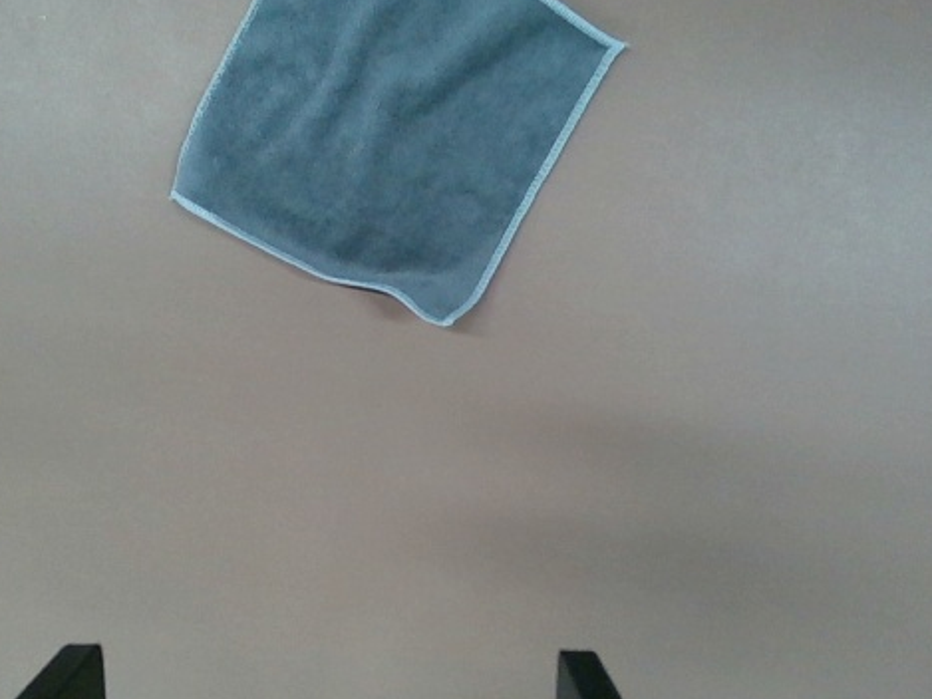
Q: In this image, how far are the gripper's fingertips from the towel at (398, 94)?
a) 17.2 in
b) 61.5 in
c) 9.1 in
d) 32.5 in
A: a
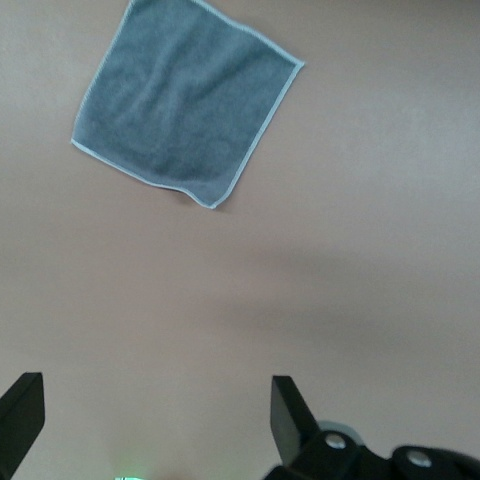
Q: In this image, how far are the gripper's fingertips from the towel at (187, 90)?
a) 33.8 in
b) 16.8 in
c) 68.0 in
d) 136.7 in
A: b
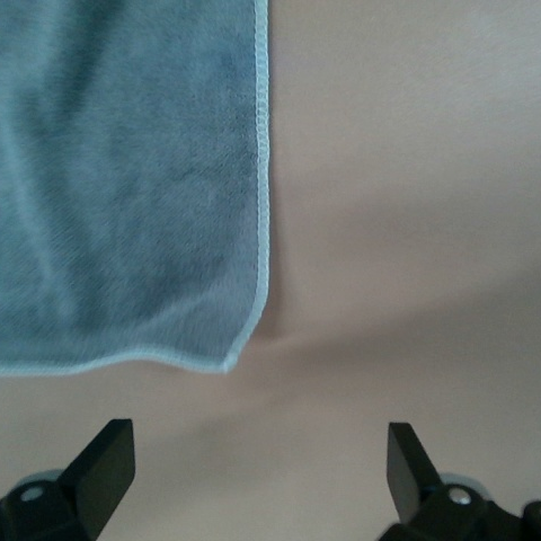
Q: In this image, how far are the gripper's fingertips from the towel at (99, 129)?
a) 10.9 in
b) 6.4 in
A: b
